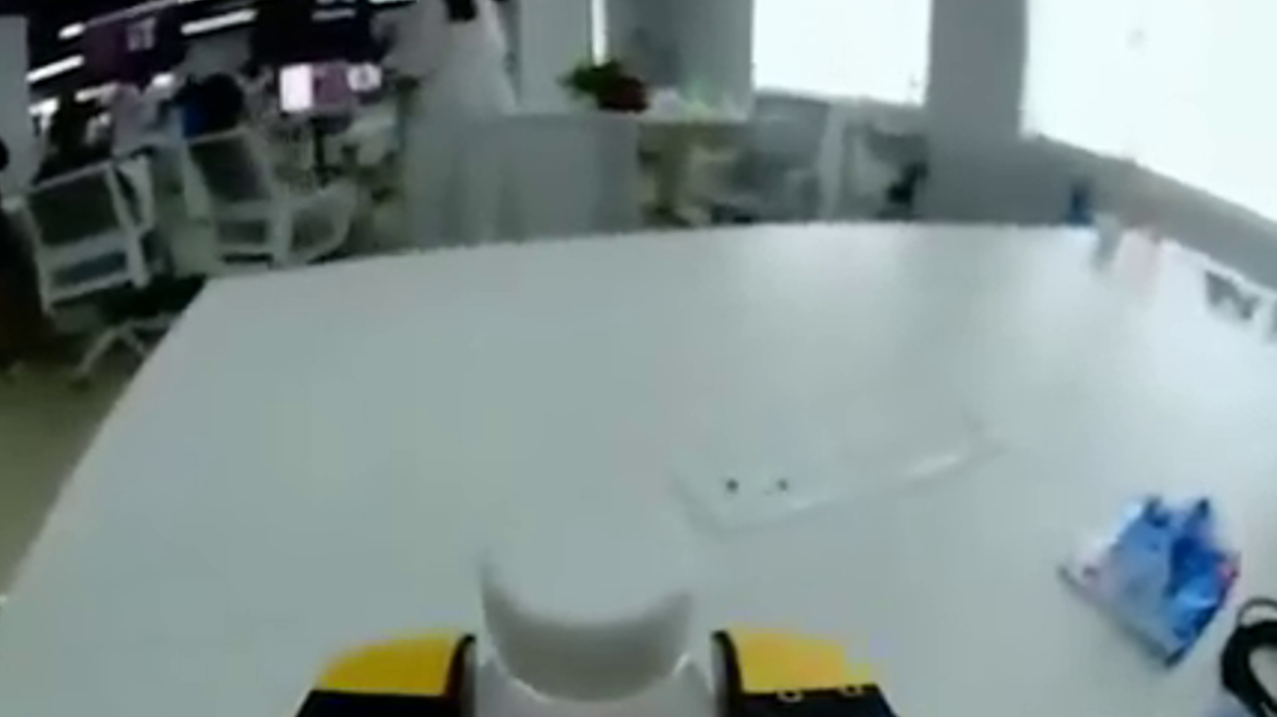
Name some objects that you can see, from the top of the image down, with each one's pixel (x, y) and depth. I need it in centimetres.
- green potted plant: [608, 84]; 320.8 cm
- white office chair: [772, 171]; 287.8 cm
- white office chair: [567, 174]; 117.3 cm
- white office chair: [84, 227]; 185.2 cm

